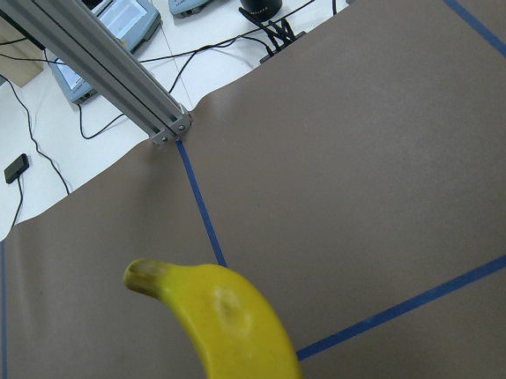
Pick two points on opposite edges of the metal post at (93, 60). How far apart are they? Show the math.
Real span ~ 6.2 cm
Edge pixels: (81, 75), (114, 37)
Apparent span = sqrt((114 - 81)**2 + (75 - 37)**2) = 50 px
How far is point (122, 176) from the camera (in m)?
0.66
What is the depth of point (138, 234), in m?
0.59
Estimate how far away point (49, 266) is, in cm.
66.1
